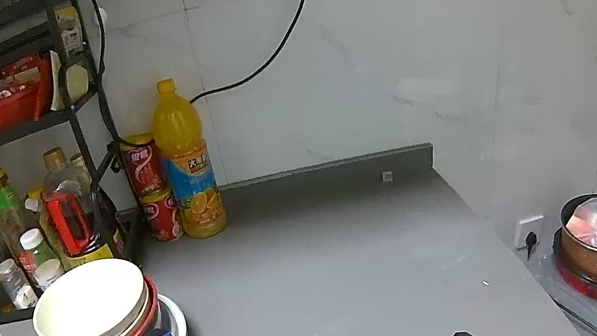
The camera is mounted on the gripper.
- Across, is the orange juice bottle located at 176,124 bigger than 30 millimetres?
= yes
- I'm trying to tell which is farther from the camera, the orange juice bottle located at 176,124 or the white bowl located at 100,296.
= orange juice bottle
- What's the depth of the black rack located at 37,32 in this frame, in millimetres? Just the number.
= 521
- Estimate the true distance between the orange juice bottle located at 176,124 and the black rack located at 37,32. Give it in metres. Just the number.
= 0.296
